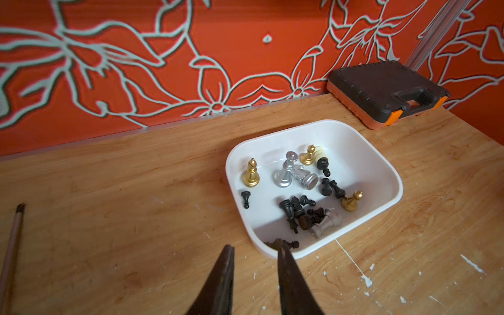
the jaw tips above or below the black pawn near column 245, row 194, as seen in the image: below
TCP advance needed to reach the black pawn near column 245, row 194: 16.2 cm
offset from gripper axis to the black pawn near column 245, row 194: left by 1.4 cm, down by 9.5 cm
